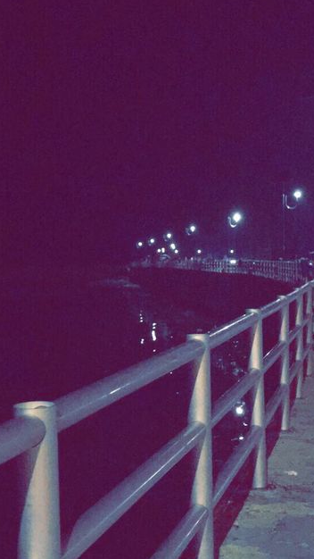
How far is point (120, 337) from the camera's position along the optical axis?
1670 inches

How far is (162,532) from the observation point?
871 cm

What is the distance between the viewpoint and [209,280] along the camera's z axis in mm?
59177

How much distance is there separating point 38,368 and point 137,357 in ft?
27.9

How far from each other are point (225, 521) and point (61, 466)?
7599 mm

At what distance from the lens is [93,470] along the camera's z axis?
41.4 feet

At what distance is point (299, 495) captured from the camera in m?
5.92

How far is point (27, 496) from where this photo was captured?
2.10 metres

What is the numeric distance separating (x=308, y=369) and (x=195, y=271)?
59.5 m

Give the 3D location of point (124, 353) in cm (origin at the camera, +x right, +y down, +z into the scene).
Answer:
(-130, 295, 3344)

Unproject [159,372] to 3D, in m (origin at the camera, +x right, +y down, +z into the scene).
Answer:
(0.01, 0.36, 3.20)

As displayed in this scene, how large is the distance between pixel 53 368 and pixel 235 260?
134 ft

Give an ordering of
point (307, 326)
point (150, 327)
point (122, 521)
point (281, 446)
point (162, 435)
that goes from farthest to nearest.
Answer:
1. point (150, 327)
2. point (162, 435)
3. point (307, 326)
4. point (122, 521)
5. point (281, 446)

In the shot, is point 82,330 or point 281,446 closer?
point 281,446

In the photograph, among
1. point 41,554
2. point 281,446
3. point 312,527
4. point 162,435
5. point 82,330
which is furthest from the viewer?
point 82,330

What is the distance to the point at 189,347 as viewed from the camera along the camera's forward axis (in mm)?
3748

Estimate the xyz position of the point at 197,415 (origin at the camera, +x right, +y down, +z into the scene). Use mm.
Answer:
(188, 633, 3894)

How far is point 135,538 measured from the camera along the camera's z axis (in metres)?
8.56

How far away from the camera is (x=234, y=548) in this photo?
4.79 m

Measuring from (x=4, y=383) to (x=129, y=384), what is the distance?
100ft

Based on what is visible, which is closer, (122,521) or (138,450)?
(122,521)

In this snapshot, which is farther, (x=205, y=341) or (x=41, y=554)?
(x=205, y=341)

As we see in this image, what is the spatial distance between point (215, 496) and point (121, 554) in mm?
4249
